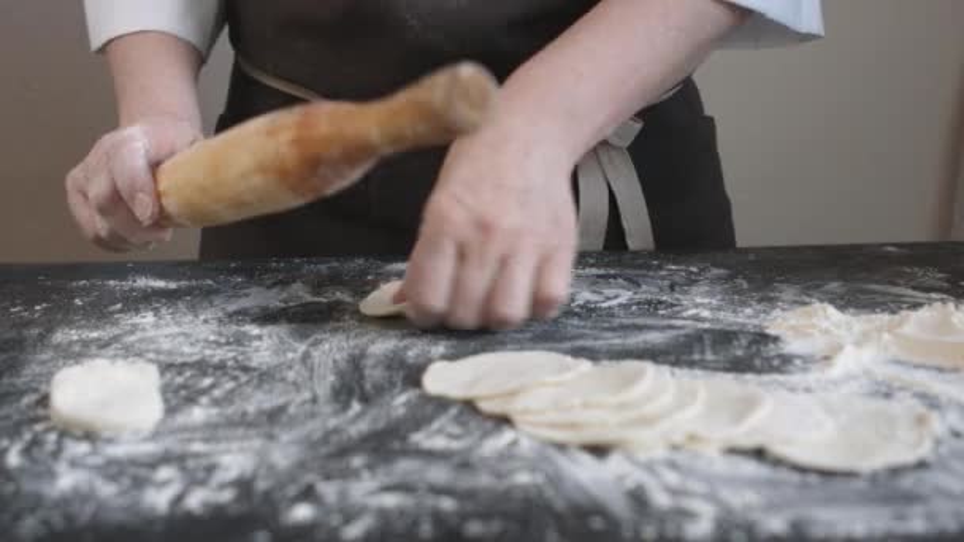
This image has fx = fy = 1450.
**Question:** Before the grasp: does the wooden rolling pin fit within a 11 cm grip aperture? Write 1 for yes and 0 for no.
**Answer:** 1

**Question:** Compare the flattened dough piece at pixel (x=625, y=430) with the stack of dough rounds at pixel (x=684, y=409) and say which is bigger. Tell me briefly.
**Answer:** The stack of dough rounds.

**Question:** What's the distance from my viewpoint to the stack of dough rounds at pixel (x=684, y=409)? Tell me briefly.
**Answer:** Looks like 78.7 cm.

